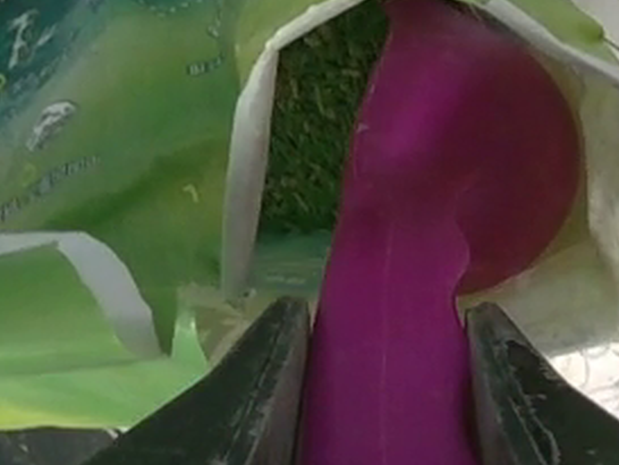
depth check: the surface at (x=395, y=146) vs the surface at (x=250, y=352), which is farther surface at (x=395, y=146)
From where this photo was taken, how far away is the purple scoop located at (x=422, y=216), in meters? 0.144
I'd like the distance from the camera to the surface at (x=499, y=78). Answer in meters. 0.158
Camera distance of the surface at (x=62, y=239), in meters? 0.175
